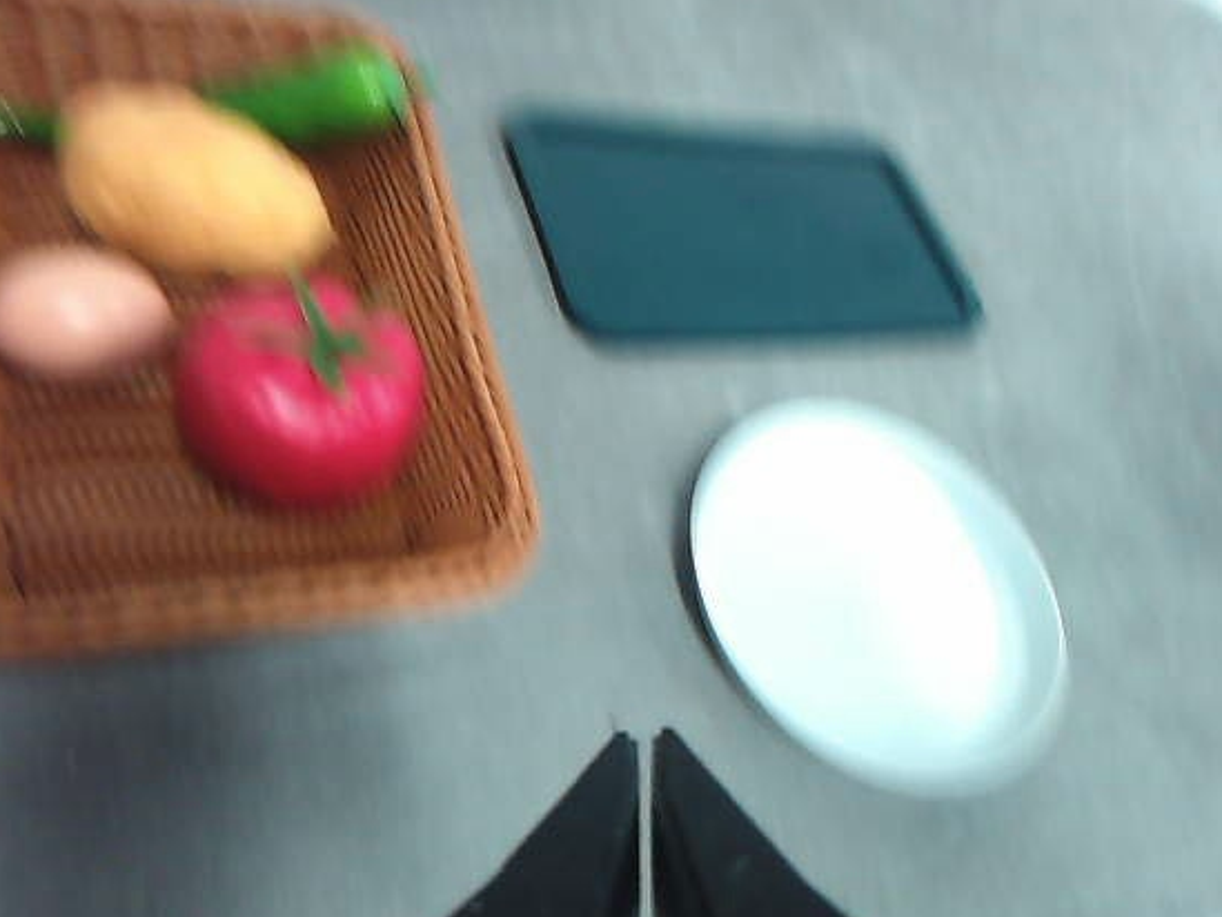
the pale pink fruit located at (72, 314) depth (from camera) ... 0.346 m
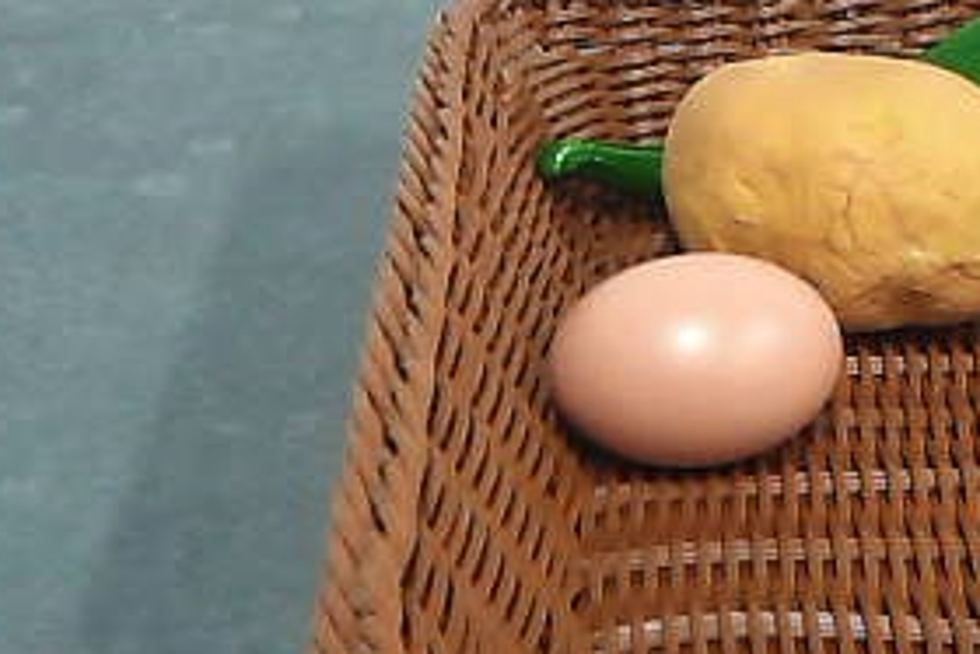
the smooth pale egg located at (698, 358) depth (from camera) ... 0.312 m
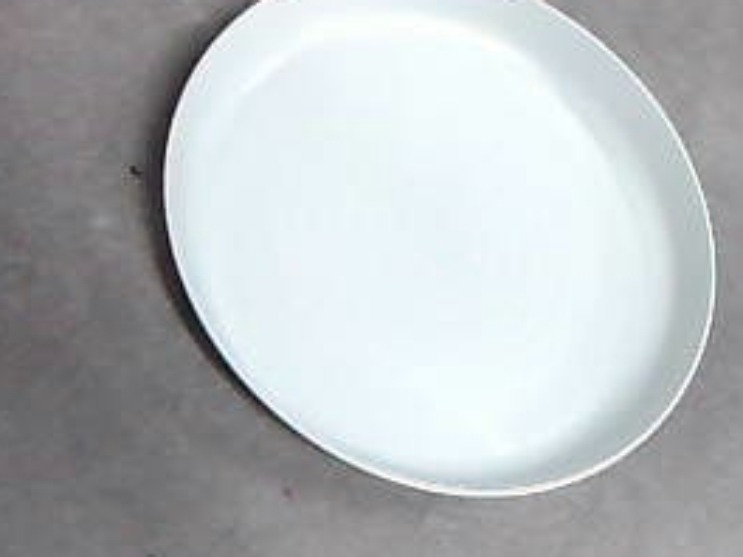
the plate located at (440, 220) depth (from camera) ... 0.427 m
